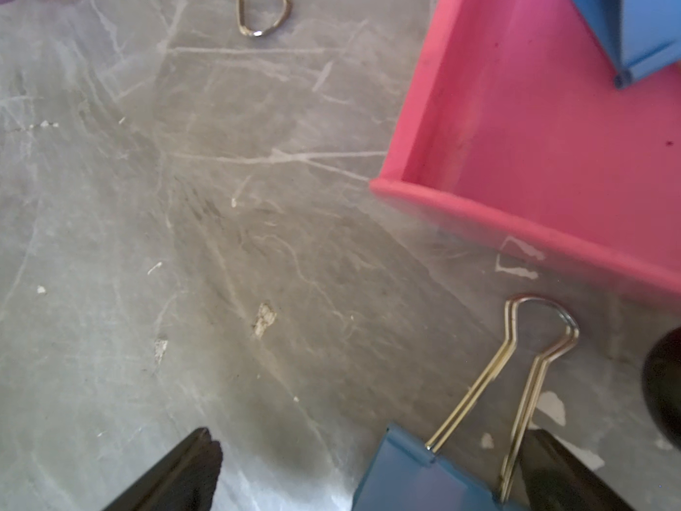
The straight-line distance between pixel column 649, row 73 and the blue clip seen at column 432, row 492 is 12.5 centimetres.
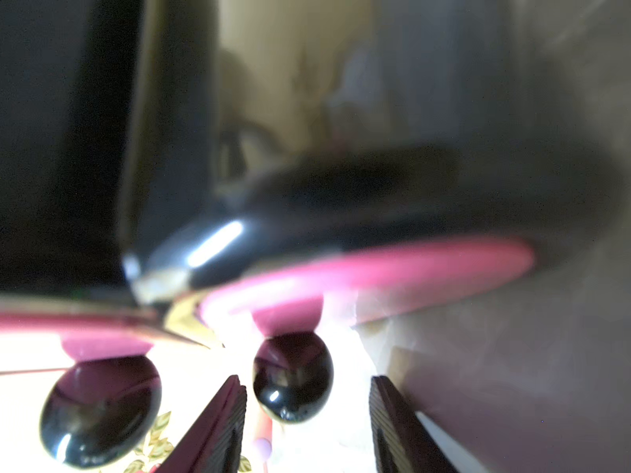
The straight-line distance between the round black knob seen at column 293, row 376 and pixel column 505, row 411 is 5.8 centimetres.
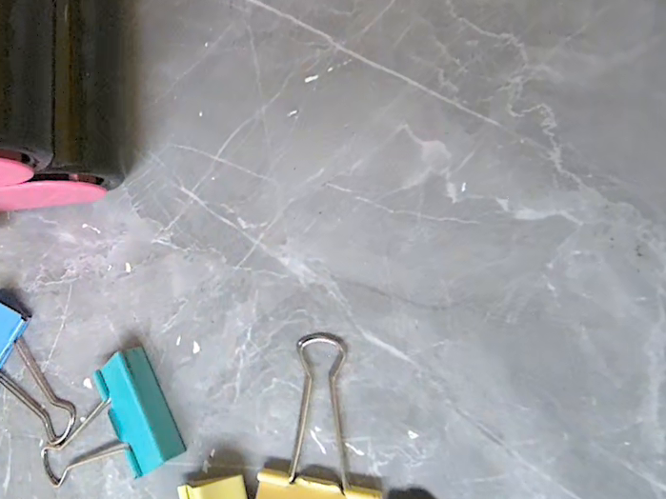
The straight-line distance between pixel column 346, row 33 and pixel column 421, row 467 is 17.6 centimetres.
